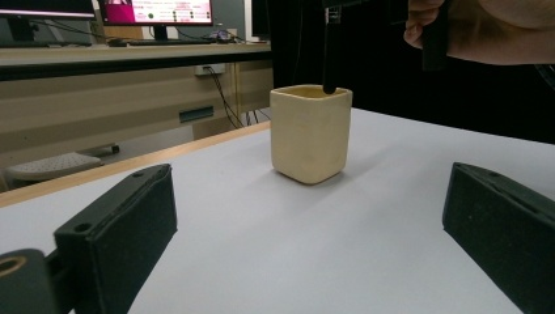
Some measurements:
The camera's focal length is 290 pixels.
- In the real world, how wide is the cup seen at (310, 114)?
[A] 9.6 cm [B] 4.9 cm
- A
